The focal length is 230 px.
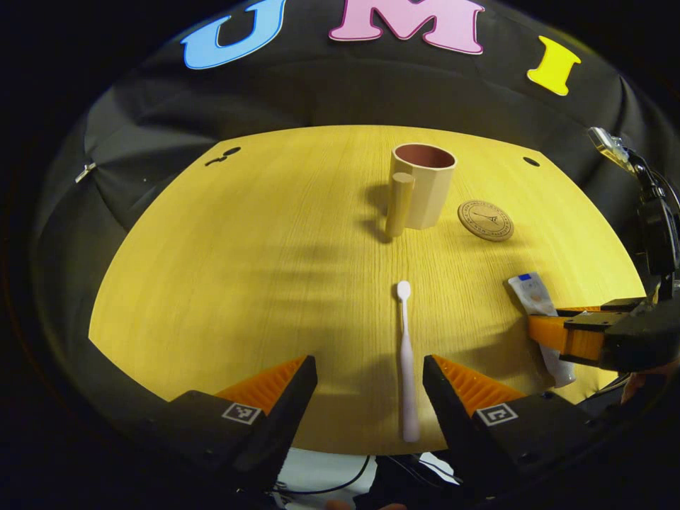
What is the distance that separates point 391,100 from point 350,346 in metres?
0.596

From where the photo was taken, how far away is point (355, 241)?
0.855ft

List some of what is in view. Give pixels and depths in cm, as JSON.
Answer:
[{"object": "toothbrush", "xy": [406, 355], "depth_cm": 16.9}, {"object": "cup", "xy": [424, 185], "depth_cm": 21.2}, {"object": "coaster", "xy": [486, 219], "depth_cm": 26.5}]

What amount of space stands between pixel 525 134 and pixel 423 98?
0.325 meters

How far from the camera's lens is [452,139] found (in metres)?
0.439

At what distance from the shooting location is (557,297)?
17.8 centimetres

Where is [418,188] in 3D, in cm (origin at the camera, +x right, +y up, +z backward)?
(8.0, 8.0, -21.6)

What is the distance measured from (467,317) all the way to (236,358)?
232 mm

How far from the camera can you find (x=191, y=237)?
301 millimetres

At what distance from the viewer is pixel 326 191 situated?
12.85 inches

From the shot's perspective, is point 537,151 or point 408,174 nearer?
point 408,174

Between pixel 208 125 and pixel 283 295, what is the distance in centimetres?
65.4

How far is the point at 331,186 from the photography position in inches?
13.10

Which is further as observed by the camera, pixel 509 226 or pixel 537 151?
pixel 537 151

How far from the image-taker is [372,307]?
20.9 cm

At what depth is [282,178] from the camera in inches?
14.36

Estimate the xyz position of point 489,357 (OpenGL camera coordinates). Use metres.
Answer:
(0.136, -0.110, -0.157)

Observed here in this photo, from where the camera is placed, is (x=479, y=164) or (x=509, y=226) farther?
(x=479, y=164)
